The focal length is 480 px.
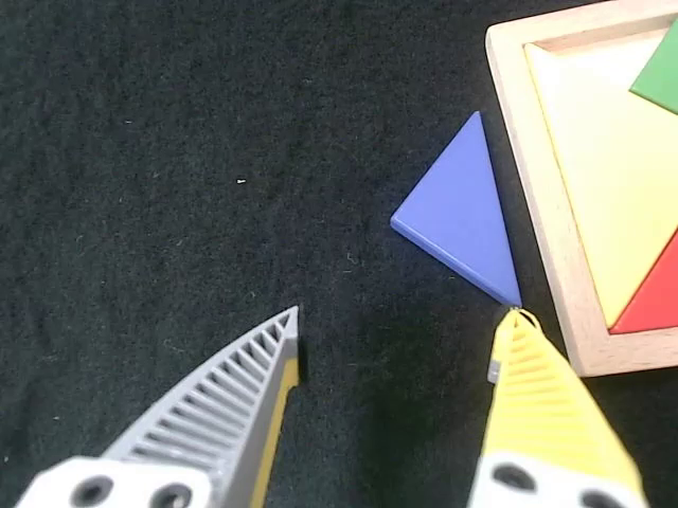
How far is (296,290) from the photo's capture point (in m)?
0.157

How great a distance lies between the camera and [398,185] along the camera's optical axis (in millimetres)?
161

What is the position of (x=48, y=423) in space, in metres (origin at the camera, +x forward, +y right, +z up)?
(0.157, -0.091, -0.057)

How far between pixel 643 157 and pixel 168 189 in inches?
6.14

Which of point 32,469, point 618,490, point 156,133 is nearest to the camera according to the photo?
point 618,490

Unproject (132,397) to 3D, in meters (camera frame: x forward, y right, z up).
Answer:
(0.155, -0.062, -0.048)

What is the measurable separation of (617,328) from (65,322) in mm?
173

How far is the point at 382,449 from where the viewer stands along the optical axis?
0.140 metres

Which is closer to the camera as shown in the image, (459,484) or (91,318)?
(459,484)

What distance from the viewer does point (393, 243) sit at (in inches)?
6.14

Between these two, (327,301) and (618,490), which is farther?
(327,301)

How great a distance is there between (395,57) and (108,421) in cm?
15.8

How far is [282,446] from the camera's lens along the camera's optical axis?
14.4 centimetres

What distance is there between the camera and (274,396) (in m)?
0.104

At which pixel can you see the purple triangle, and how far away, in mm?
(461, 212), 151 mm

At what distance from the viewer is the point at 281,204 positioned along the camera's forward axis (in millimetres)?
166

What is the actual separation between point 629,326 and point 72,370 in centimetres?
17.1

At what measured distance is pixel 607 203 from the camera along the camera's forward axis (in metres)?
0.144
